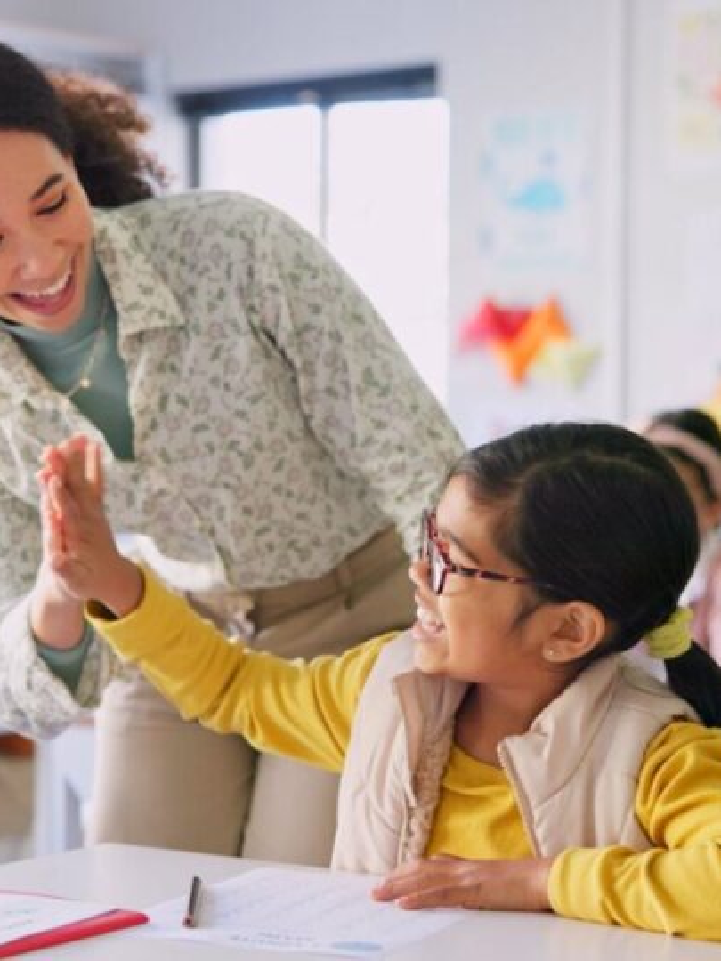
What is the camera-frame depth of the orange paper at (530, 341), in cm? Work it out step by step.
Opposite edges: (503, 368), (565, 312)
True size across the line of sight ≈ 20.7 cm
Size in the image = √((565 - 503)² + (368 - 312)²) = 84 px
Focal length ≈ 2150 px
Distance = focal length · true size / size in the image = 2150 · 20.7 / 84 = 529.8 cm
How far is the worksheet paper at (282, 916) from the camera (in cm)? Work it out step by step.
Opposite edges: (162, 902), (451, 925)
True size across the line of sight ≈ 20.8 cm
Size in the image = √((451 - 162)² + (925 - 902)²) = 290 px
Distance = focal length · true size / size in the image = 2150 · 20.8 / 290 = 154.2 cm
